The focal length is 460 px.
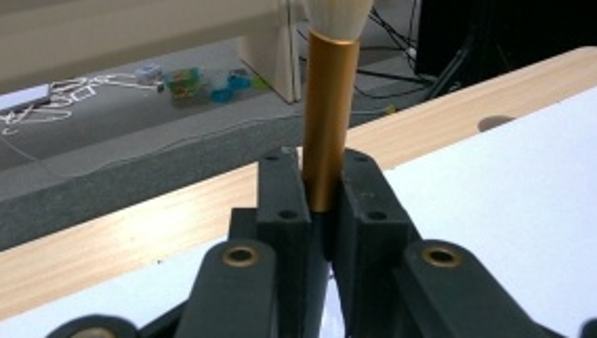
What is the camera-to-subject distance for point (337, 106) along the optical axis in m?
0.088

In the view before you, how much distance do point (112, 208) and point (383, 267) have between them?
4.531 feet

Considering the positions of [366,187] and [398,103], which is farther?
[398,103]

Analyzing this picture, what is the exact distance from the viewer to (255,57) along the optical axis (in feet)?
6.093

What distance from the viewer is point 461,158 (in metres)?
0.389

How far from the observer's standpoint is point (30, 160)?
155.2cm

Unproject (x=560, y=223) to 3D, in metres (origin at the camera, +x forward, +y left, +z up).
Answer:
(0.325, -0.180, -0.037)

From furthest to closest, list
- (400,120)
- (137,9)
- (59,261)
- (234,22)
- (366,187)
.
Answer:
(234,22) → (137,9) → (400,120) → (59,261) → (366,187)

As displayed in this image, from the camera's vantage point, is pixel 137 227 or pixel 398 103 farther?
pixel 398 103

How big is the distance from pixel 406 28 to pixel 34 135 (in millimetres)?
1534

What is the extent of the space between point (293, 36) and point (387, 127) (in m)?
1.208

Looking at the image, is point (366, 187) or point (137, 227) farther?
point (137, 227)

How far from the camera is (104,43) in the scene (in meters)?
1.326

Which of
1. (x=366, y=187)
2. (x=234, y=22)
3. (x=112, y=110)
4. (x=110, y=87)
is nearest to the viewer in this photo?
(x=366, y=187)

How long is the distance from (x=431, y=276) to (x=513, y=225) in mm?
290

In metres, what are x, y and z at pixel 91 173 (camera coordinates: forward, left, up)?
(1.476, 0.689, -0.014)

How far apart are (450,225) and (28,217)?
1356 mm

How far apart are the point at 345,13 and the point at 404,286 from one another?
4.6 centimetres

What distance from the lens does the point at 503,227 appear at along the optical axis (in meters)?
0.324

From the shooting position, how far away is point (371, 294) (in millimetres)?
82

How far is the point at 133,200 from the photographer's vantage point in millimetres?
1357

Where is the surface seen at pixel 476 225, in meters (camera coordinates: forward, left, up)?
(0.328, -0.124, -0.040)

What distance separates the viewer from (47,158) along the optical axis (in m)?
1.563
